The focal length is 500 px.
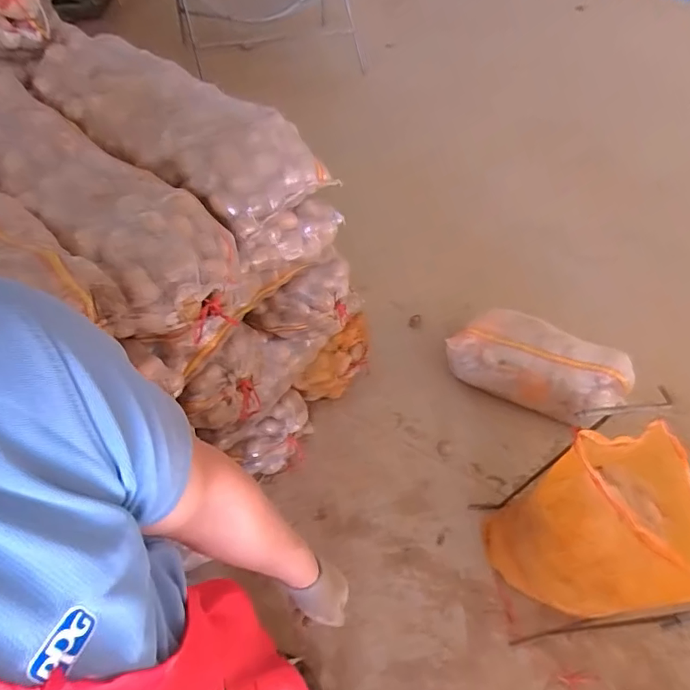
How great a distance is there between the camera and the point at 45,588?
22.0 cm

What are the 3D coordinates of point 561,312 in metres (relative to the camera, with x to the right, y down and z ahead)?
(0.834, -0.124, 1.921)

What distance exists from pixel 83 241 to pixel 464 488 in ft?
4.136

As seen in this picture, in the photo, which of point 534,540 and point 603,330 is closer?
point 534,540

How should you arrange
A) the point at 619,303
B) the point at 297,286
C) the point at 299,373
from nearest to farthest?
the point at 297,286
the point at 299,373
the point at 619,303

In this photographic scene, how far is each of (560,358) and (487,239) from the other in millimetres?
593

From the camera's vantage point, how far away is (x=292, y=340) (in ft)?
4.751

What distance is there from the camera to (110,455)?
25.5cm

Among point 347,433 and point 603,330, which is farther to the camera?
point 603,330

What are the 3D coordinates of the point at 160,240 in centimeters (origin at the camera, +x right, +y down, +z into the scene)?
(-32.3, -18.3, 87.4)

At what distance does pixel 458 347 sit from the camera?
1.654 meters

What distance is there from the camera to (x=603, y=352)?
163.3 cm

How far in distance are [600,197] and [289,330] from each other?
1.351m

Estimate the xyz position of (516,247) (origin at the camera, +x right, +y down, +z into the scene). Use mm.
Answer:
(671, -381, 1950)

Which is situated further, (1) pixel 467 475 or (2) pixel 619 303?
(2) pixel 619 303

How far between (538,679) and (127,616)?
1.393m

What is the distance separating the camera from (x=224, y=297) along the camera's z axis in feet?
3.090

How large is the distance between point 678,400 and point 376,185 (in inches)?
53.17

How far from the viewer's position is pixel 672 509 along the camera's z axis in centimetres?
97.2

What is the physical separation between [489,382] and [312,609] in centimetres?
119.2

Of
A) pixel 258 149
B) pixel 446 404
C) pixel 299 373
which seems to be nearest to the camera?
pixel 258 149

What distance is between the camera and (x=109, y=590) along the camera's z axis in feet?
0.826

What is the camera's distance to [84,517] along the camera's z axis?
238 millimetres
